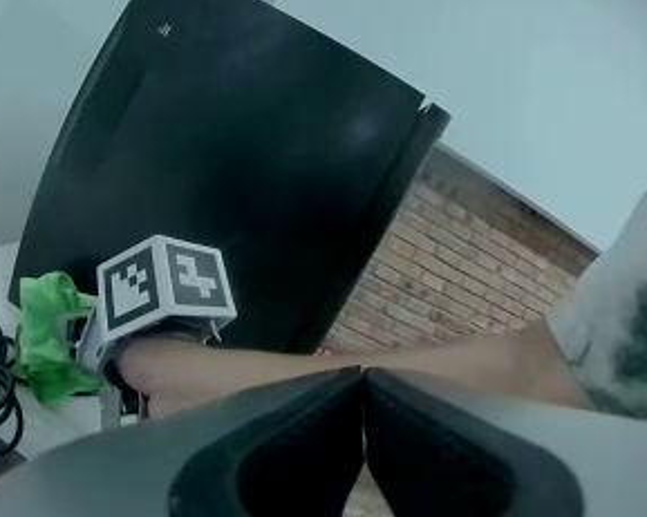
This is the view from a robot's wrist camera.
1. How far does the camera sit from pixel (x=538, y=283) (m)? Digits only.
1.372
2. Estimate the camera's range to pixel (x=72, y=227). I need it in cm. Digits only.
35.1
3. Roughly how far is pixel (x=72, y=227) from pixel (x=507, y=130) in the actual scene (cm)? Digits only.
129.1
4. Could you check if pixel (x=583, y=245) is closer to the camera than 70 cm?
no
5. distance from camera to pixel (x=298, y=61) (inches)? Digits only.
12.4
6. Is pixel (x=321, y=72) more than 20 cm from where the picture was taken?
yes
